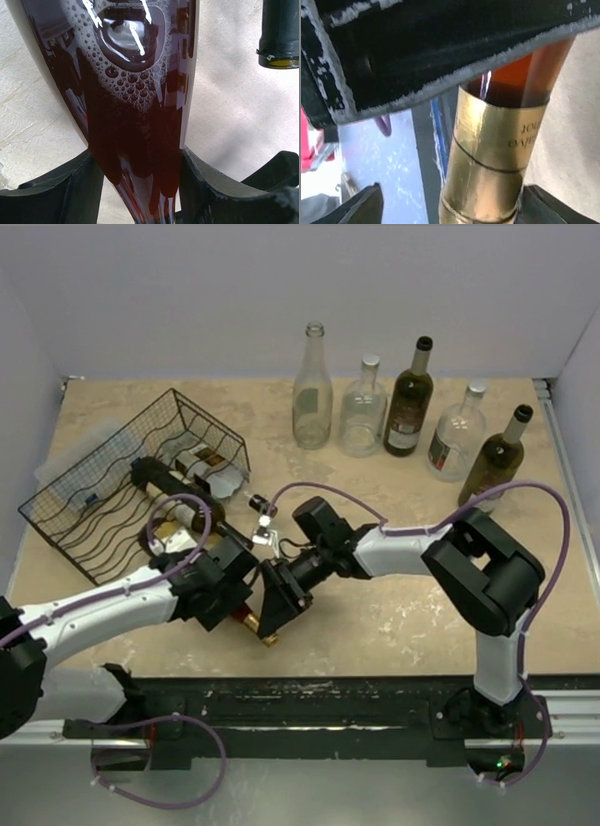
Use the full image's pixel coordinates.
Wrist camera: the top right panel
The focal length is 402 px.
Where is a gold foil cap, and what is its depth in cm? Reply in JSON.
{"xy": [487, 171], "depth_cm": 12.5}
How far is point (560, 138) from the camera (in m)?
0.19
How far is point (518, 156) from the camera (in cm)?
12.5
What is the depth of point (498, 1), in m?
0.09
